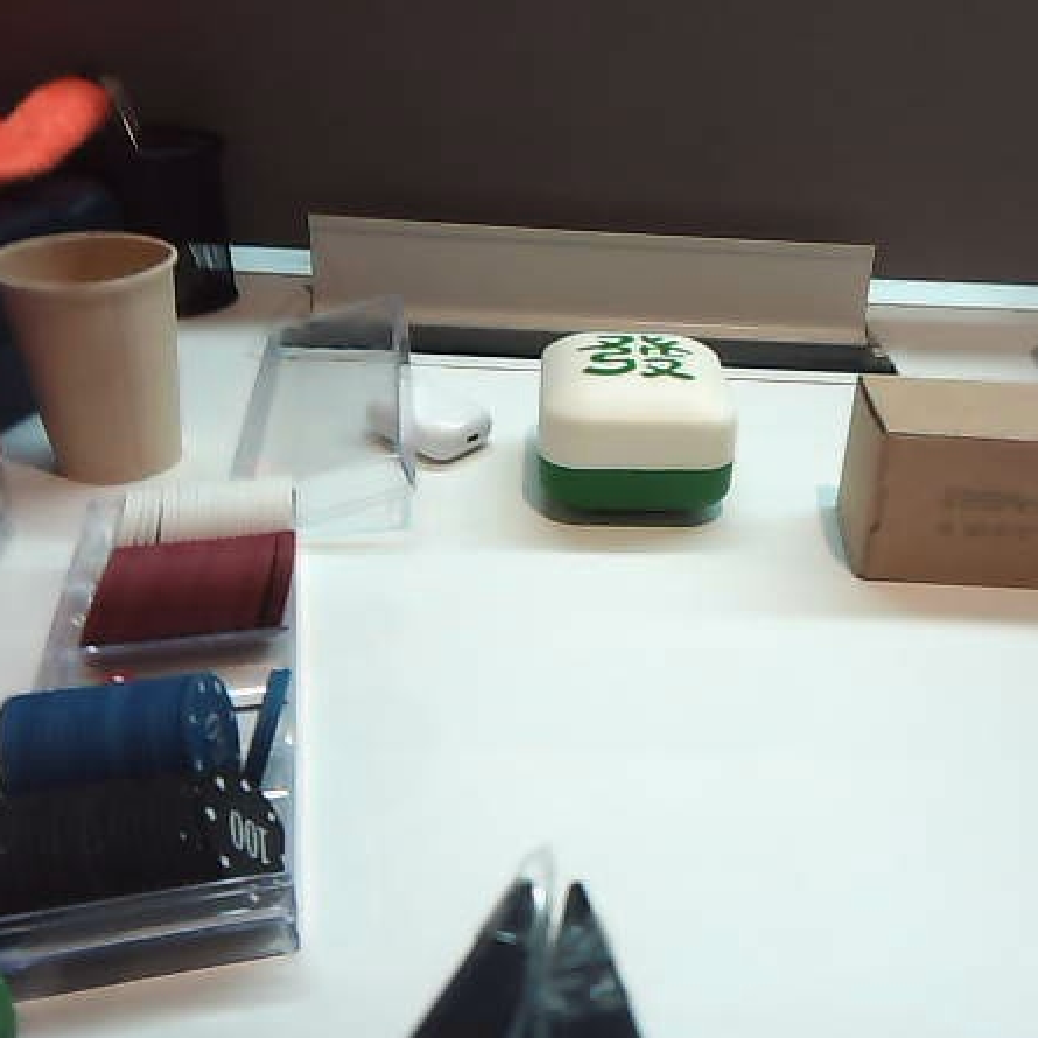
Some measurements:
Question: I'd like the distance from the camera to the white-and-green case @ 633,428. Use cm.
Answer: 44.3 centimetres.

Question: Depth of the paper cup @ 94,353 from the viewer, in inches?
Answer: 17.4 inches.

